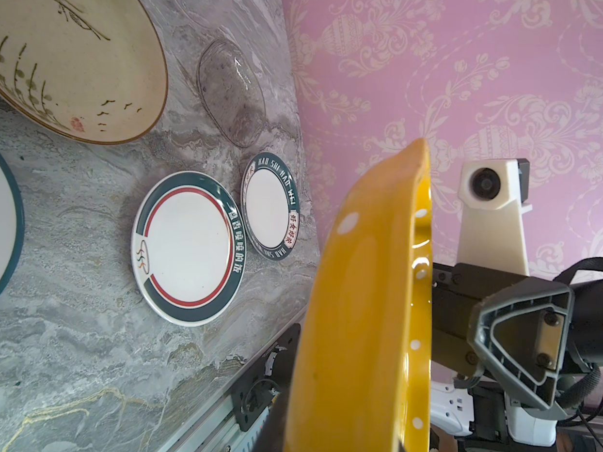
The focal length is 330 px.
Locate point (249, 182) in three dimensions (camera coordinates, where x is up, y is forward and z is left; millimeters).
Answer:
(68, 557, 84)

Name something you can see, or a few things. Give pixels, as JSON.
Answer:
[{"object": "clear glass plate", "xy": [231, 92]}]

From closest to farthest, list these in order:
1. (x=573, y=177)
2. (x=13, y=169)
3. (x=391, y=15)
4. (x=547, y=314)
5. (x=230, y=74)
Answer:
(x=547, y=314)
(x=13, y=169)
(x=230, y=74)
(x=573, y=177)
(x=391, y=15)

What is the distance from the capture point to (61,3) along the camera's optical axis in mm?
321

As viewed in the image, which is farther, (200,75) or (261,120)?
(261,120)

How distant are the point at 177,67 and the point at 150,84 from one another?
80 millimetres

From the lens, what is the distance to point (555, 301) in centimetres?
17.4

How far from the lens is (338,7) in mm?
713

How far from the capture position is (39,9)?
0.30m

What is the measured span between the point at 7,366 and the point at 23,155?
160mm

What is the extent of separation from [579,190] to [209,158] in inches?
26.21

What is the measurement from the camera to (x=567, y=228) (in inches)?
23.44

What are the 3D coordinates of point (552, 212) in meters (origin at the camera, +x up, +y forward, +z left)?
(0.024, 0.602, -0.496)

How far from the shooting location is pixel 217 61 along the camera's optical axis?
20.14 inches

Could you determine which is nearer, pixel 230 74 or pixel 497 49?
pixel 230 74

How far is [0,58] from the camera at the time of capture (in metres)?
0.28

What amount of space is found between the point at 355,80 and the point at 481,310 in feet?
2.20

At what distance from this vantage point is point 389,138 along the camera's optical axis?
2.357 ft
